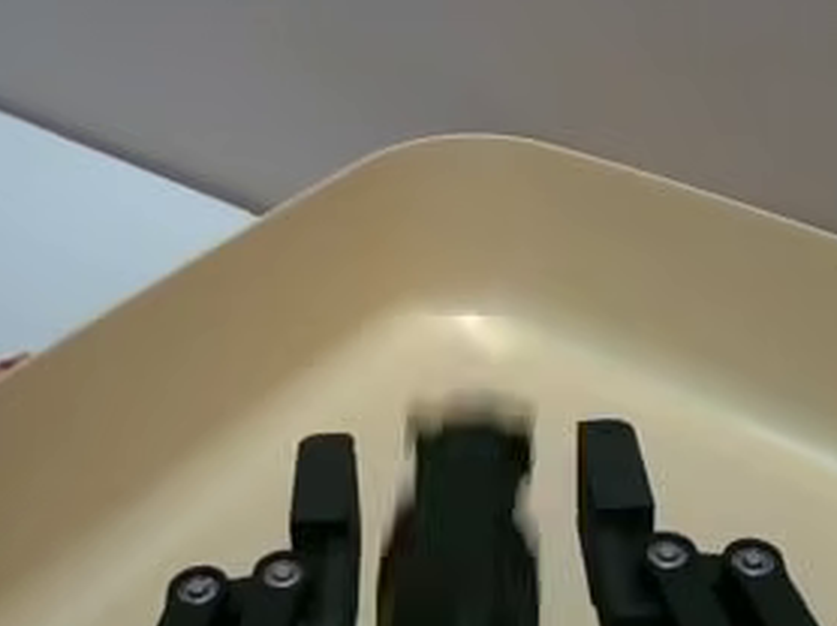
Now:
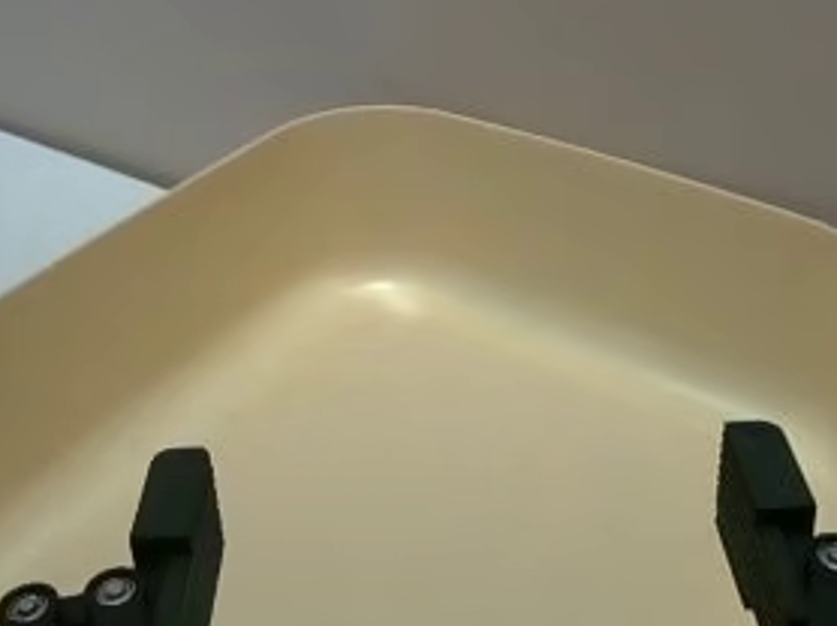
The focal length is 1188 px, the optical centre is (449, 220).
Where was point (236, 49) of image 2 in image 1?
[330, 73]
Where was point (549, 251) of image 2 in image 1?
[652, 292]
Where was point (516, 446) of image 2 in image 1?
hidden
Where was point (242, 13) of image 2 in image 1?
[338, 36]
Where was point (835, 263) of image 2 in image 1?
out of view
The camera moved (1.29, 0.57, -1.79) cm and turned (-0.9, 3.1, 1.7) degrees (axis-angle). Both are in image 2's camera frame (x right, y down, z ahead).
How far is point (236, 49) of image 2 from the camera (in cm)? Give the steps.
In image 1: (330, 73)
Lens distortion: small
With the camera's turn undone = (330, 73) rotated by (0.9, -3.1, -1.7) degrees = (260, 58)
Disparity in x = 260 - 236 = 24 px
Pixels from centre = 260 - 449 = -189 px
Depth = (focal length * move right - pixels from centre * move ahead) / disparity = (1188 * 1.29 - (-189) * (-1.79)) / 24 = (1532.52 - 338.31) / 24 = 1194.21 / 24 = 49.8 cm
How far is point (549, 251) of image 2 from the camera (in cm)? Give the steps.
In image 1: (652, 292)
Lens distortion: small
With the camera's turn undone = (652, 292) rotated by (0.9, -3.1, -1.7) degrees = (588, 268)
Disparity in x = 588 - 549 = 39 px
Pixels from centre = 588 - 449 = 139 px
Depth = (focal length * move right - pixels from centre * move ahead) / disparity = (1188 * 1.29 - 139 * (-1.79)) / 39 = (1532.52 - (-248.81)) / 39 = 1781.33 / 39 = 45.7 cm
